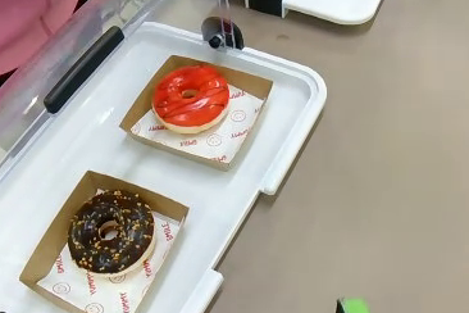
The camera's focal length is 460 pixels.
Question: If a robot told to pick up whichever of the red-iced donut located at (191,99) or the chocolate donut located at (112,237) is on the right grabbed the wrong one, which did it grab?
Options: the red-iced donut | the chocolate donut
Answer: the chocolate donut

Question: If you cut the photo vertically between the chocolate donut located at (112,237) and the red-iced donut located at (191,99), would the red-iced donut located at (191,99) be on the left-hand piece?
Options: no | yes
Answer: no

